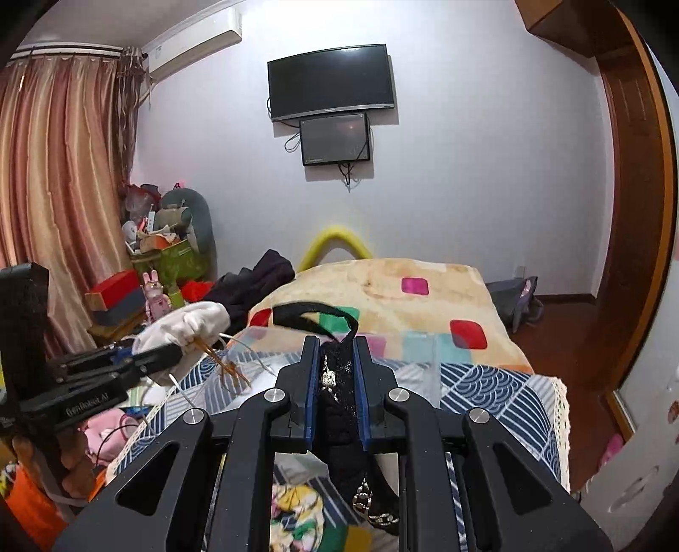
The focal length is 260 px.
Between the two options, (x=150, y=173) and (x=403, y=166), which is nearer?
(x=403, y=166)

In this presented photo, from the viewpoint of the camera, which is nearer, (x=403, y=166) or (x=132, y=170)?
(x=403, y=166)

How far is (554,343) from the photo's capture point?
3.759 feet

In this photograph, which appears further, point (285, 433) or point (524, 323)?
point (524, 323)

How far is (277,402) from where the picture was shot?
0.072m

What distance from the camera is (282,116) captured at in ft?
4.313

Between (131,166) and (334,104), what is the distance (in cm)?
173.6

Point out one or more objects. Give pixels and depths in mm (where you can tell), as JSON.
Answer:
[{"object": "bed", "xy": [381, 289], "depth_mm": 773}, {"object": "smaller monitor", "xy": [335, 137], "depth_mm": 1314}, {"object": "air conditioner", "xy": [195, 40]}, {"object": "television", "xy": [333, 81], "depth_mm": 1173}]

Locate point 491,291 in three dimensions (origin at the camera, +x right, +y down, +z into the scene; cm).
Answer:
(95.1, 5.6, 136.2)

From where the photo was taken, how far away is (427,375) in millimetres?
303

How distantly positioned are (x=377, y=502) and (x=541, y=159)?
189.7cm

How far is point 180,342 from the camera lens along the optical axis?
0.182m

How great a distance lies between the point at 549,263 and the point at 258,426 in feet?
6.781

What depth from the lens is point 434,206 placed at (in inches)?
56.63

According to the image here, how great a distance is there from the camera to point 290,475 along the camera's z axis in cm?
21.9

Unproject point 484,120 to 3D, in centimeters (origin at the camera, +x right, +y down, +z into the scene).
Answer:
(90.4, -95.6, 114.1)

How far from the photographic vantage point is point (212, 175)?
63.09 inches

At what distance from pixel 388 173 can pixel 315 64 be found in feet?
2.650
